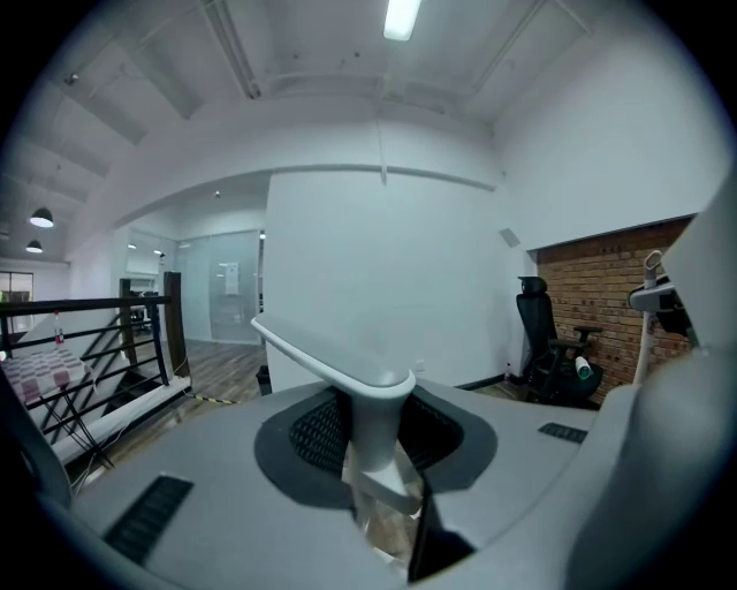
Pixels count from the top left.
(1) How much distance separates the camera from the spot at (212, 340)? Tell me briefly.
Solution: The range from the camera to the spot at (212, 340) is 9.5 ft.
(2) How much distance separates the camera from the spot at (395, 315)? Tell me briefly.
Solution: The range from the camera to the spot at (395, 315) is 4.6 ft.
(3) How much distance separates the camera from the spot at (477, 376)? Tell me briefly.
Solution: The range from the camera to the spot at (477, 376) is 4.9 ft.
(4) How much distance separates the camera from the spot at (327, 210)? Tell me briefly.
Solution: The range from the camera to the spot at (327, 210) is 4.4 ft.
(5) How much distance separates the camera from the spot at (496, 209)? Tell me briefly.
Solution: The range from the camera to the spot at (496, 209) is 5.1 ft.
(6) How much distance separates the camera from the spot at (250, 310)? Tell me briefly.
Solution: The range from the camera to the spot at (250, 310) is 9.9 ft.
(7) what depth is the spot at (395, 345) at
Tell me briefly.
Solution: Looking through the camera, the spot at (395, 345) is about 4.6 ft away.
